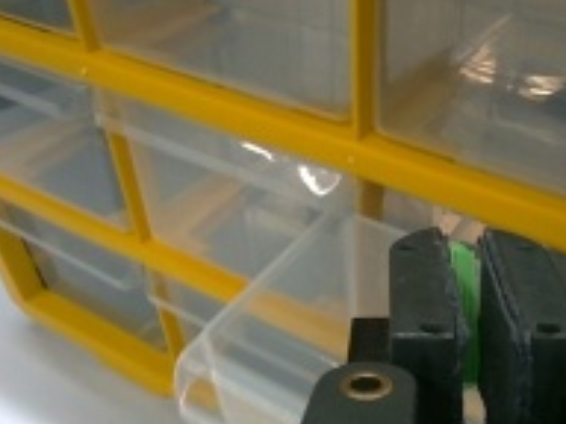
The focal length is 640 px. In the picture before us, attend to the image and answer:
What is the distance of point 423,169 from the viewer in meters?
0.187

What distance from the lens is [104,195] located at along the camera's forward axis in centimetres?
31.7

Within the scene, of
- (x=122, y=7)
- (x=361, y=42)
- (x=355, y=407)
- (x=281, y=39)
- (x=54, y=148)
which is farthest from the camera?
(x=54, y=148)

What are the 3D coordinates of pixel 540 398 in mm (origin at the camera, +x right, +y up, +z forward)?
(32, -23, 74)

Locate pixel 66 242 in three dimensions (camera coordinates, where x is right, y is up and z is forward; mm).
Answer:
(-108, -17, 354)

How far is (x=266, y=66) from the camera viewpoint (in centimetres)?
21.3

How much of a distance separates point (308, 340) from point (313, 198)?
2.36 inches

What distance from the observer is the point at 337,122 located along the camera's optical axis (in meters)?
0.205

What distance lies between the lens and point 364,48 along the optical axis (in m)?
0.182

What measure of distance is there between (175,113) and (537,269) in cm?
17.5

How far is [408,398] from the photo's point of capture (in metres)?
0.067

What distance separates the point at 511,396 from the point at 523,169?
0.108 meters

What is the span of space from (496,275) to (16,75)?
25.1 centimetres

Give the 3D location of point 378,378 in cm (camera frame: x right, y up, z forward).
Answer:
(1.1, -1.9, 7.1)

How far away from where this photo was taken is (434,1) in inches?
6.48

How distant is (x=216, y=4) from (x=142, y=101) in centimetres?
5.5

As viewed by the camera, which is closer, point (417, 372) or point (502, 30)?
point (417, 372)

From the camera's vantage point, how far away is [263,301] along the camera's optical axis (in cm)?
17.4

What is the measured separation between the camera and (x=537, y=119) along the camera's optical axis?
0.163 m

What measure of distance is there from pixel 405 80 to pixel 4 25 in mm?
184

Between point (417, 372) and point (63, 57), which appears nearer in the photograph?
point (417, 372)

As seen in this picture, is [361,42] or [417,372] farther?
[361,42]

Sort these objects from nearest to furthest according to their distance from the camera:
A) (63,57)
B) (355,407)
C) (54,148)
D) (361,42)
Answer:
(355,407), (361,42), (63,57), (54,148)
